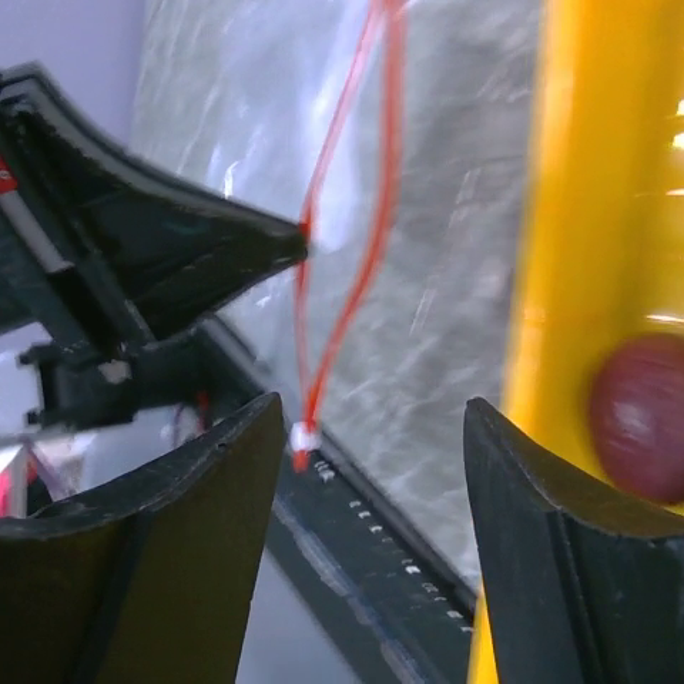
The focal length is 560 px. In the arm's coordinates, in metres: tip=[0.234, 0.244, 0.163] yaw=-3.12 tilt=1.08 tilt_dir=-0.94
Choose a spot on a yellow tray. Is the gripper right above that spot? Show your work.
Yellow tray: at (681, 195)
Spot straight below the gripper: (582, 371)
Offset right in the picture: about 0.023 m
Offset up in the picture: about 0.072 m
Picture right, in the arm's axes = (cos(yaw), sin(yaw)) = (cos(-3.12), sin(-3.12)) = (-1.000, -0.022)
Picture up, in the arm's axes = (-sin(yaw), cos(yaw)) = (0.022, -1.000)
Move = offset right * picture right + offset up * picture up = 0.023 * (-1.000, -0.022) + 0.072 * (0.022, -1.000) = (-0.021, -0.073) m
Goal = tip + move = (0.234, 0.244) + (-0.021, -0.073) = (0.213, 0.171) m
Distance to move = sqrt((-0.021)^2 + (-0.073)^2) = 0.076 m
Lined up (within 0.02 m)? 0.076 >= 0.02, so no
